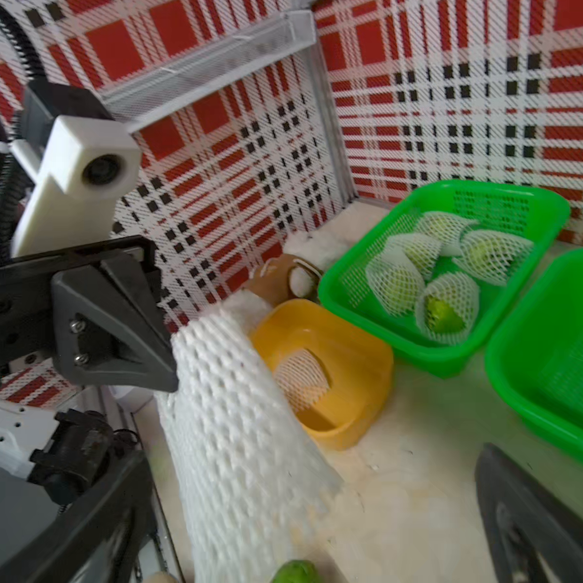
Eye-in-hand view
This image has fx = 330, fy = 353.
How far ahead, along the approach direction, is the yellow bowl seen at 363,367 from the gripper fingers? Looking down the gripper's axis, the fingertips are behind the yellow bowl seen at 363,367 by 345 millimetres.
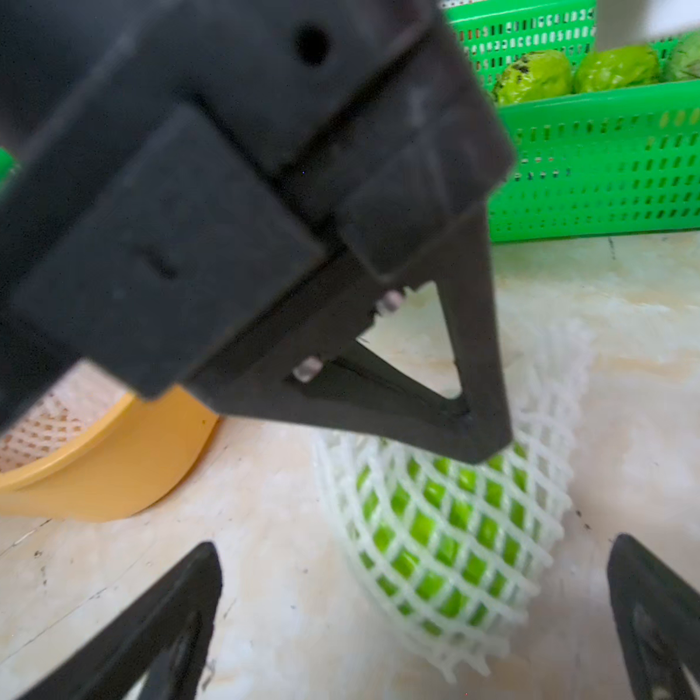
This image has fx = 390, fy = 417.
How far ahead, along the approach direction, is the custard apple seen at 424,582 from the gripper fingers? Looking down the gripper's axis, the fingertips are behind the custard apple seen at 424,582 by 14 millimetres.
